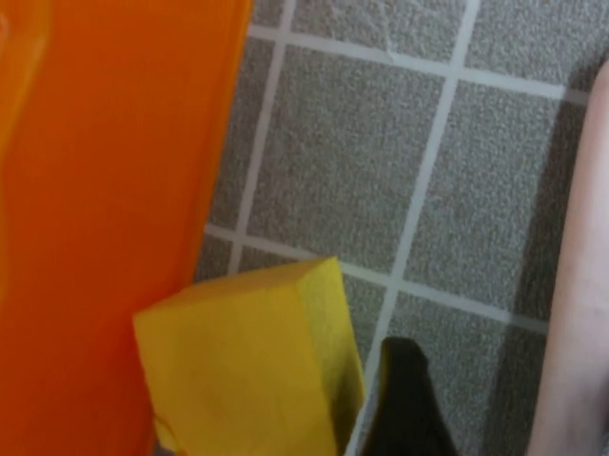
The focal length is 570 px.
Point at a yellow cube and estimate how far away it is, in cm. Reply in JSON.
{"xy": [248, 355], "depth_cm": 10.1}
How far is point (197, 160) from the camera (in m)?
0.125
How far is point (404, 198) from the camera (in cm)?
12.8
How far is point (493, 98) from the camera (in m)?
0.121
